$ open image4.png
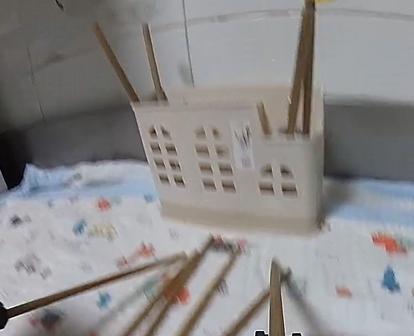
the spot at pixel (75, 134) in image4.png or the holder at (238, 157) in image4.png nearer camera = The holder at (238, 157) in image4.png.
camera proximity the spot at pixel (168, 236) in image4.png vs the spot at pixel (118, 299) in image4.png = The spot at pixel (118, 299) in image4.png.
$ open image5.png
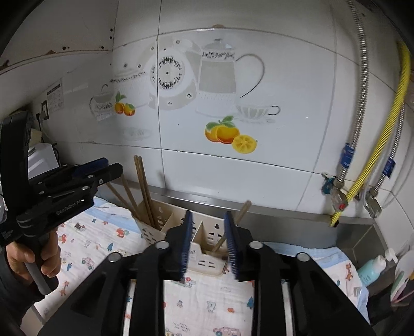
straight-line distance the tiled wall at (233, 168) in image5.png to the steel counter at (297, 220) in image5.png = 20.1cm.
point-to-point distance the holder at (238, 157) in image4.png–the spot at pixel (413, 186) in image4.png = 23.0cm.
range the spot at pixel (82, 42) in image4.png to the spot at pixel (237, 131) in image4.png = 35.7cm.
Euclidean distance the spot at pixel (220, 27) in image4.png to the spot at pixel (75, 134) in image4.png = 29.8cm.
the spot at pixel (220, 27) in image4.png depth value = 42.3cm.
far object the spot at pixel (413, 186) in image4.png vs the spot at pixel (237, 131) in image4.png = The spot at pixel (413, 186) in image4.png.
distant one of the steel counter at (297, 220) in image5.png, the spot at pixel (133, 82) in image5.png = The steel counter at (297, 220) in image5.png.
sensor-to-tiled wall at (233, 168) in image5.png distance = 32.4cm.
